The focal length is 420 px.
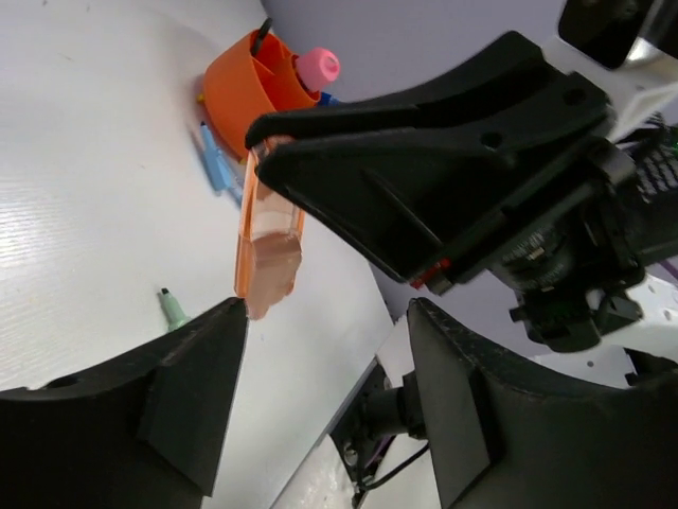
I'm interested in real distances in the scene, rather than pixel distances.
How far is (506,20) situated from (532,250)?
2.048ft

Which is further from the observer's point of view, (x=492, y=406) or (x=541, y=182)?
(x=541, y=182)

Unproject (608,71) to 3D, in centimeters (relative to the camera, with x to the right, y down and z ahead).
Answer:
(10.9, -7.7, 16.7)

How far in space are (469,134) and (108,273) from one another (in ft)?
0.981

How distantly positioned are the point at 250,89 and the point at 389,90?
1.276 ft

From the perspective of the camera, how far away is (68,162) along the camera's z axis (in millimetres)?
325

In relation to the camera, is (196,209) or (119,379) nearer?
(119,379)

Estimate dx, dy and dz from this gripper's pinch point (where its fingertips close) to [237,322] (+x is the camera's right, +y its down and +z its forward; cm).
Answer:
(-2.9, 0.4, -1.2)

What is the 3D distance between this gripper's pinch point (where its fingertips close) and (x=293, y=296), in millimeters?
399

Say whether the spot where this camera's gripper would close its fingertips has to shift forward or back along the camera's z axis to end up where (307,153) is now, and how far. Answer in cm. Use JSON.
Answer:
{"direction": "back", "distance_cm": 2.1}

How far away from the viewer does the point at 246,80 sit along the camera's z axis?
44.6 centimetres

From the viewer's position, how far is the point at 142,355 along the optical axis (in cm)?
9.1

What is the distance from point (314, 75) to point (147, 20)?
195mm

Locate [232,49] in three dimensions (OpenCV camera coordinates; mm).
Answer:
(-124, -239, 465)

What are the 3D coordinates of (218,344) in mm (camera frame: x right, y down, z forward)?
(-35, 24, 116)

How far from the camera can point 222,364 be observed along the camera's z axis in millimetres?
121

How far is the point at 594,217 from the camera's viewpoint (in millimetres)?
212

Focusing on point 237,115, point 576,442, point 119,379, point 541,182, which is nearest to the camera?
point 576,442

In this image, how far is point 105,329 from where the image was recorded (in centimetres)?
31.0

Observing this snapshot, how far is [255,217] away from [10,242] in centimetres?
22.7

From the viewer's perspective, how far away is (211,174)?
1.532ft

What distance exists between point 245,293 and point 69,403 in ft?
0.385

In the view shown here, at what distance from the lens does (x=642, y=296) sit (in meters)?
0.297

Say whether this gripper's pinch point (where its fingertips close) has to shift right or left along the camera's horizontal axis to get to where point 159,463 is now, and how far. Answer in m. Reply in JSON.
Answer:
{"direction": "left", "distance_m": 0.030}

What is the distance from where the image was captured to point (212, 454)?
112mm

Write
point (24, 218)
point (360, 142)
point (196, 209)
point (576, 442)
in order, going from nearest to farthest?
point (576, 442) < point (360, 142) < point (24, 218) < point (196, 209)

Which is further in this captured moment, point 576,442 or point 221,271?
point 221,271
